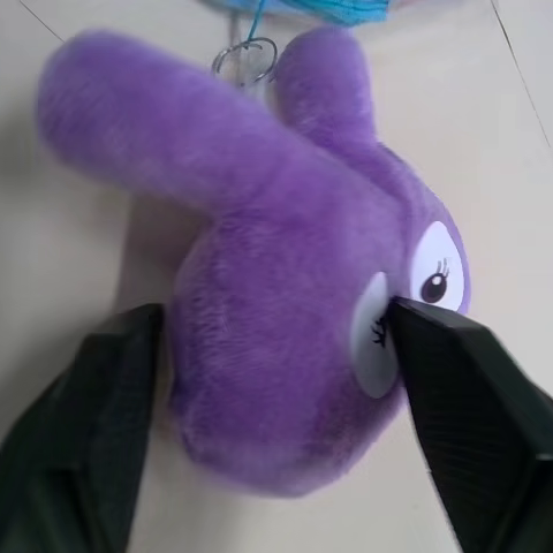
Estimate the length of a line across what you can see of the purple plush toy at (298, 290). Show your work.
Real size ~ 8.4 cm
Edges: (196, 67), (369, 444)
Size in pixels = sqrt((369 - 196)**2 + (444 - 67)**2) = 415 px
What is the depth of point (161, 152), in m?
0.081
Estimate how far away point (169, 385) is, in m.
0.101
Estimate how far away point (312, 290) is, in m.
0.088
